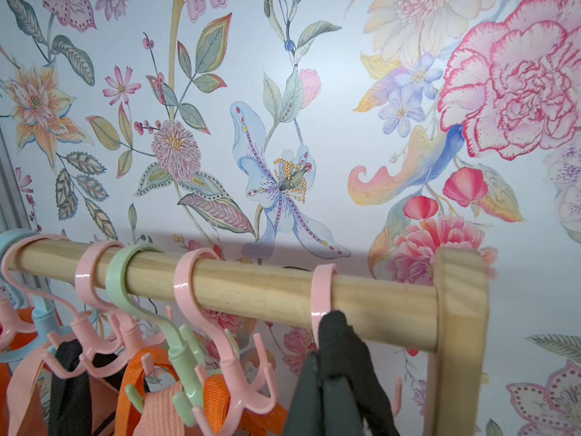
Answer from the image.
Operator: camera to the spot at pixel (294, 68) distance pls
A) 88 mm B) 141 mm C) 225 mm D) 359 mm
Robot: D
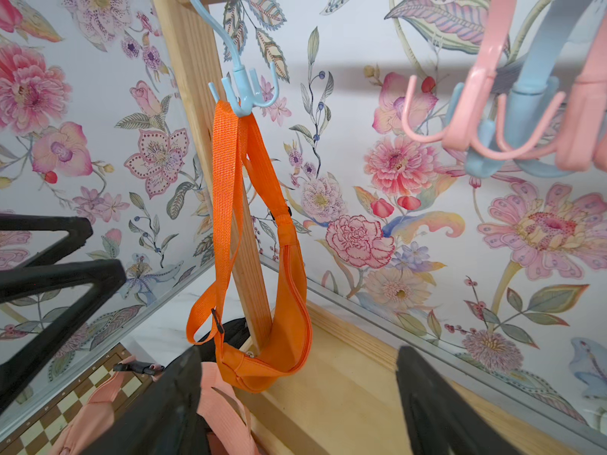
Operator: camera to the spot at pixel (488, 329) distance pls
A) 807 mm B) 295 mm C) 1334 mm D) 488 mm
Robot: D
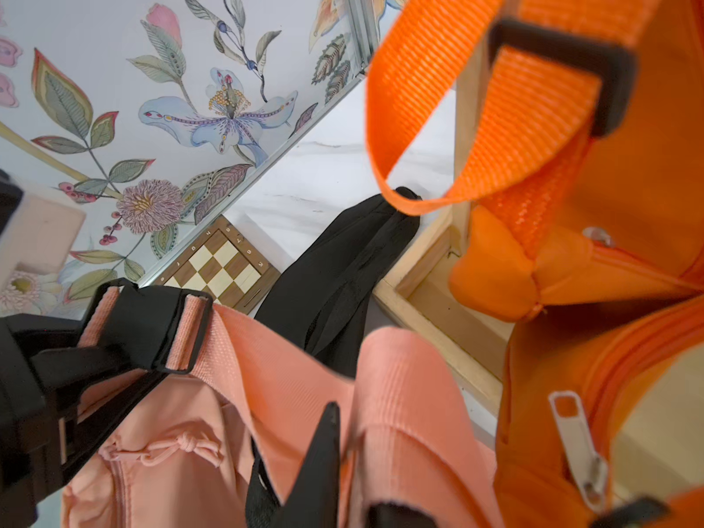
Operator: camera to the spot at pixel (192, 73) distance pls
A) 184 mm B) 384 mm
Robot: B
